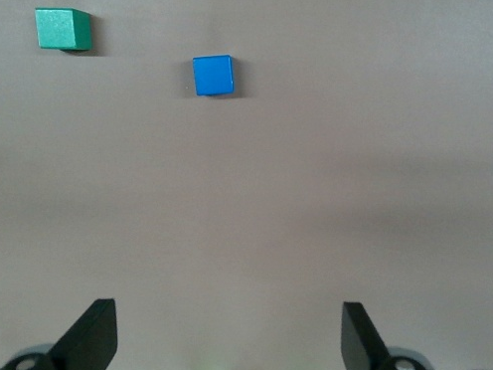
TCP centering move for the small solid blue cube @ [213, 70] (centimeters):
5 left, then 15 up
depth reading for the small solid blue cube @ [213, 70] (centimeters):
51
